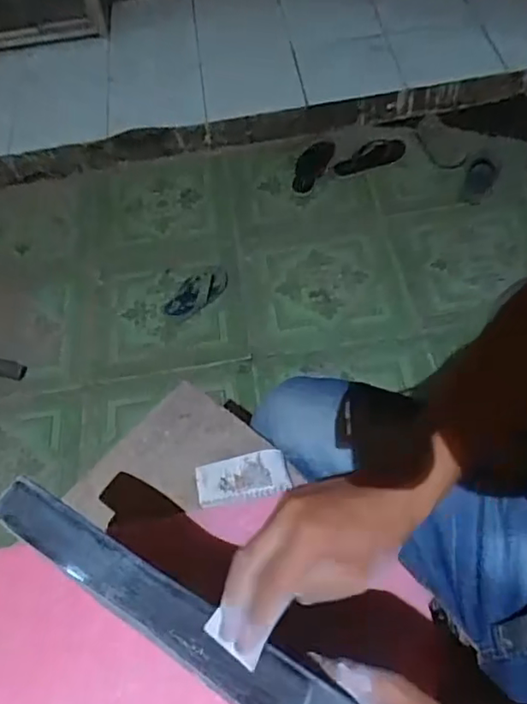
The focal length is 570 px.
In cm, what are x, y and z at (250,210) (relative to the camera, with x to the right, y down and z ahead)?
(-3.4, -36.9, 156.1)

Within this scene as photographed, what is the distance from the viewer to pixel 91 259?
1512 millimetres

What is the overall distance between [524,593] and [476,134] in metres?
1.470

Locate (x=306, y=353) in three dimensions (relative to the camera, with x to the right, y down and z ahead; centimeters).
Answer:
(9.9, 0.7, 131.3)

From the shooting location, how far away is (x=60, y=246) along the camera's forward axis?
1.527m

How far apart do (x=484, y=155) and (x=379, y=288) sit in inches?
20.57

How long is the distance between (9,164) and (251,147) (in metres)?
0.700

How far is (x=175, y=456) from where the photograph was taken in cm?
76.4

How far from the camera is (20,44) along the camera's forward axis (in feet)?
6.341

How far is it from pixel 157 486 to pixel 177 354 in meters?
0.667

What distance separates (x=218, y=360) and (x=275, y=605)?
100.6cm

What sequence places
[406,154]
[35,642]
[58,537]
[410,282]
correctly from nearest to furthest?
[58,537], [35,642], [410,282], [406,154]

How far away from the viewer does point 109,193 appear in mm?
1682

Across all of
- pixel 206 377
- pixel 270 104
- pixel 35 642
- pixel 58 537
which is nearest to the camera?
pixel 58 537

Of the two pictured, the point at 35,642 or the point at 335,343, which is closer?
the point at 35,642

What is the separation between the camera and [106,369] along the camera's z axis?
4.620 feet

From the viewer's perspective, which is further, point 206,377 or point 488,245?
point 488,245

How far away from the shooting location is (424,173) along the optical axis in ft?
5.327

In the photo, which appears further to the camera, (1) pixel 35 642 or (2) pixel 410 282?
(2) pixel 410 282

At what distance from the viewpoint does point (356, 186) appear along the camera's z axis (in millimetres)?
1606

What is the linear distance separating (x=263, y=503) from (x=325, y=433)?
12.9 cm

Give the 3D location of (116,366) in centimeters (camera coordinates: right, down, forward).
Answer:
(-35.9, 4.1, 140.7)

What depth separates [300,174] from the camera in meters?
1.604
